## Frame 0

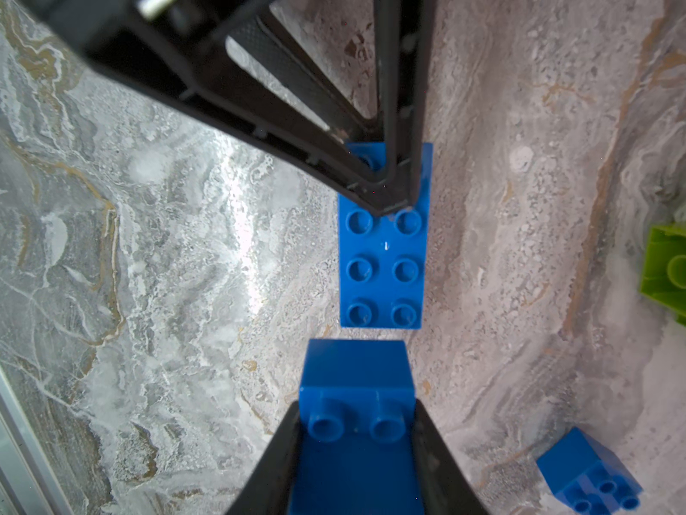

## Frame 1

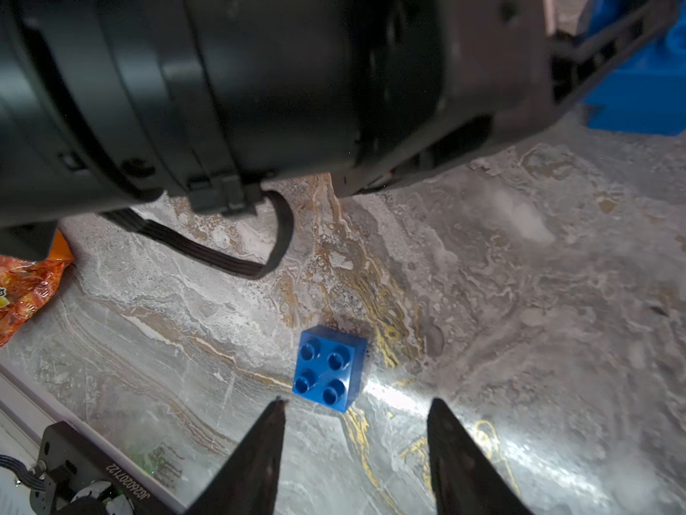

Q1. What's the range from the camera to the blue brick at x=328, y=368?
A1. Approximately 0.146 m.

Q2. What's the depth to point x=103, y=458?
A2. Approximately 0.237 m.

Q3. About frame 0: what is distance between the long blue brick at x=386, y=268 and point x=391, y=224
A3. Approximately 0.015 m.

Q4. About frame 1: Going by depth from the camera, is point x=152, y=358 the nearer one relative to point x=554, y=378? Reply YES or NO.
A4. NO.

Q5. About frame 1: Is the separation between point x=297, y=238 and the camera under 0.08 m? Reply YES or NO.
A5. NO.

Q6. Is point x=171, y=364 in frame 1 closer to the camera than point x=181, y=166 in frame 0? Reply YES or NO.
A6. NO.

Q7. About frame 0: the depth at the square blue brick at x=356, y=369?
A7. Approximately 0.084 m.

